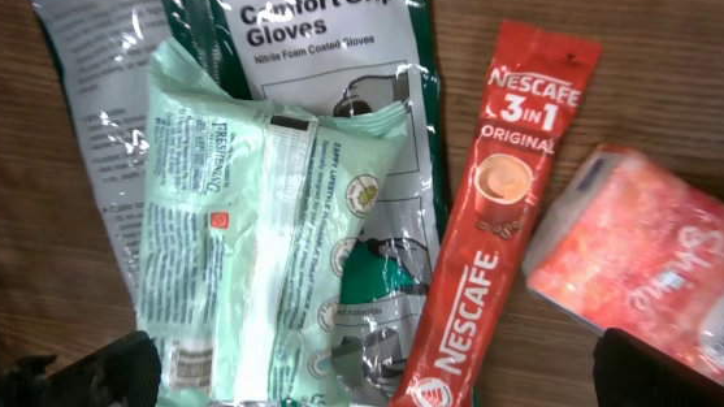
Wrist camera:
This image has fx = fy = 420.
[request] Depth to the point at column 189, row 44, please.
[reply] Around 15.7 centimetres.
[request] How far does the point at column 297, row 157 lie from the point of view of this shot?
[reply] It's about 13.1 centimetres away.
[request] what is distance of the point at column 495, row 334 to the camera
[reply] The camera is 17.1 centimetres from the point at column 495, row 334.
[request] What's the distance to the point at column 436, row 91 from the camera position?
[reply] It's roughly 14.4 centimetres from the lens.
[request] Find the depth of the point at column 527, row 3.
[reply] Roughly 14.0 centimetres from the viewpoint.
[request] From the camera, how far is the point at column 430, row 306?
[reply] It's roughly 15.3 centimetres from the lens.
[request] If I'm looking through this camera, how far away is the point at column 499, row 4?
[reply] Looks like 14.2 centimetres.
